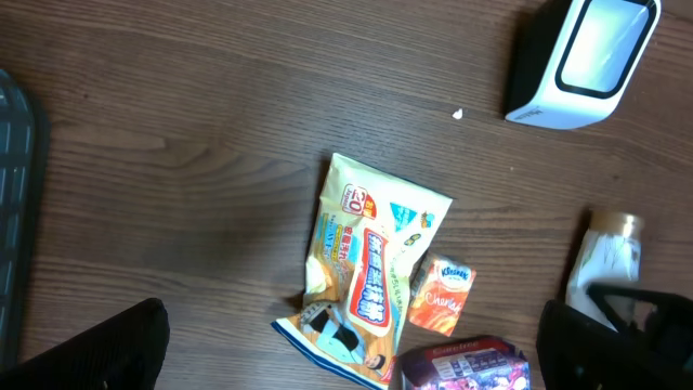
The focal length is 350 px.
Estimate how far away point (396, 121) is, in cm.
36.1
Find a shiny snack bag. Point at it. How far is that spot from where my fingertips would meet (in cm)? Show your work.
Where the fingertips would meet: pixel (344, 320), depth: about 9.5 cm
Shiny snack bag: pixel (381, 215), depth: about 32.1 cm
Forward = object depth - fingertip depth = 32.1 - 9.5 = 22.6 cm
Right of the fingertips: about 3.2 cm
Down from the fingertips: about -1.7 cm
Distance = sqrt(forward^2 + right^2 + down^2) = sqrt(22.6^2 + 3.2^2 + (-1.7)^2) = 22.9 cm
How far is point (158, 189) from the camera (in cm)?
32.5
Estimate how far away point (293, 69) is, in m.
0.34
